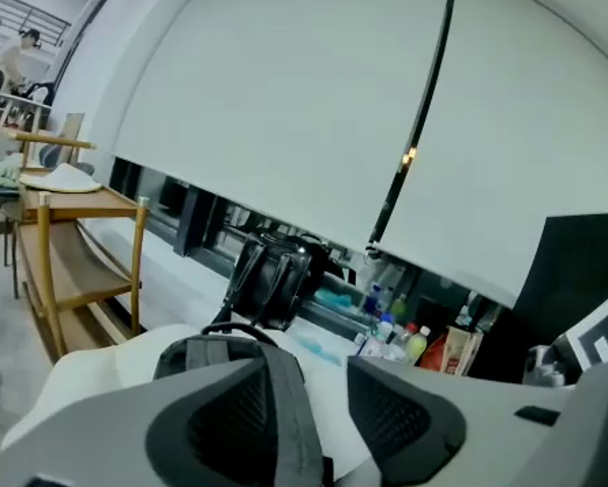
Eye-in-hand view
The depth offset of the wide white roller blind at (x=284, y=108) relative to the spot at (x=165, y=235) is -33.4 centimeters.
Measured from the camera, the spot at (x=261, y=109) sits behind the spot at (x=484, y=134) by 21.8 centimeters.
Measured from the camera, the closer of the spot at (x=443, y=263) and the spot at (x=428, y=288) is the spot at (x=443, y=263).
